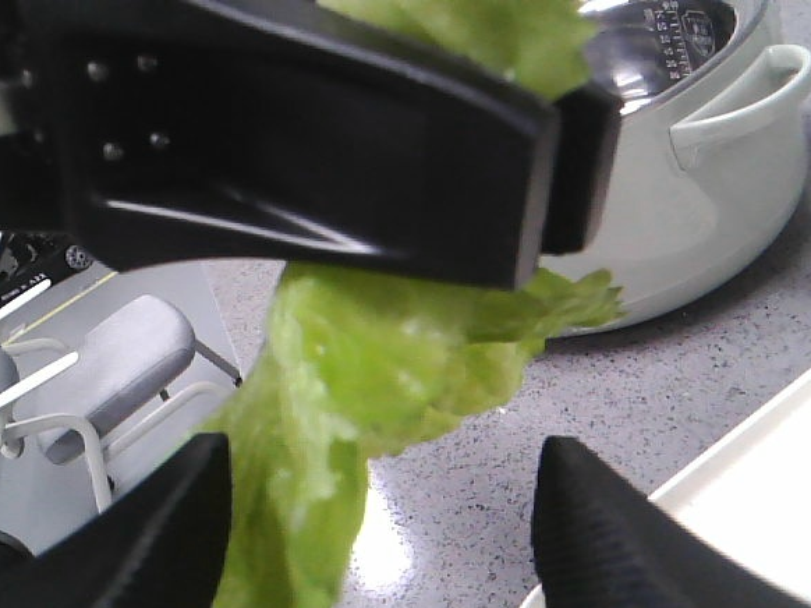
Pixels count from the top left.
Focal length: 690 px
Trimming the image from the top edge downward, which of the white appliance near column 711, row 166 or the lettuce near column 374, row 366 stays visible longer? The lettuce
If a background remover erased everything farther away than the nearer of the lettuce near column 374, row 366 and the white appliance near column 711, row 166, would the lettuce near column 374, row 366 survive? Yes
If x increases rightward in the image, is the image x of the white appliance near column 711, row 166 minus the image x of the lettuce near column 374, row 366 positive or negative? Positive
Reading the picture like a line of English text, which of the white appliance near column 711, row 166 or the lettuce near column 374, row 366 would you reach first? The lettuce
